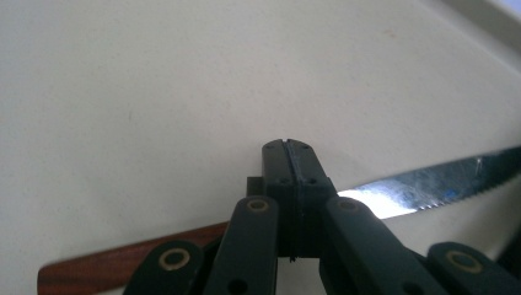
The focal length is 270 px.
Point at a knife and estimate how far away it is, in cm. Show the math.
Pixel: (428, 187)
Endpoints: (428, 168), (437, 206)
Size in pixels = sqrt((437 - 428)**2 + (206 - 168)**2) = 39 px
Real size ~ 1.5 cm
Depth = focal length * real size / size in pixels = 270 * 1.5 / 39 = 10.4 cm
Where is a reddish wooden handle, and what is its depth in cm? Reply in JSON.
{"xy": [96, 273], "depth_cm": 9.3}
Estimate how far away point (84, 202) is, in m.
0.121
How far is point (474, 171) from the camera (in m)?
0.105
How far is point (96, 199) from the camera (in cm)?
12.1
